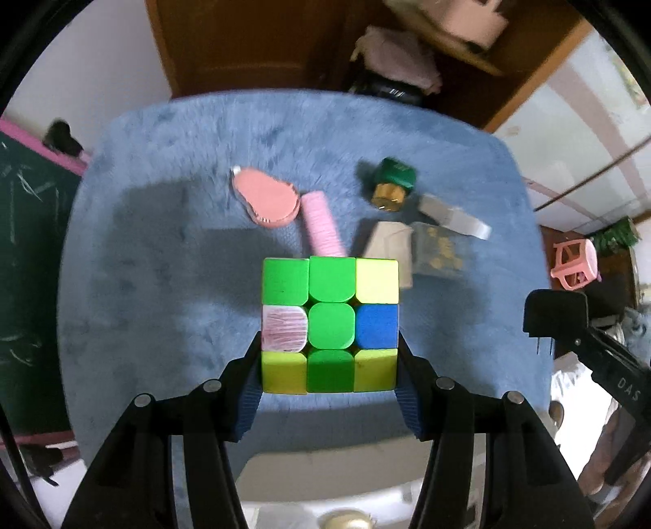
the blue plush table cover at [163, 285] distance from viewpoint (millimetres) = 191
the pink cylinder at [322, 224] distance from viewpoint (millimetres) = 204
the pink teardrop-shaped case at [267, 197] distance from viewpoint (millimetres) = 208
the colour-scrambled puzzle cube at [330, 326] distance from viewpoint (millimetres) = 88
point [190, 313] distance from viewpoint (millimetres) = 191
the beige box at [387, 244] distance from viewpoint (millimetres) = 207
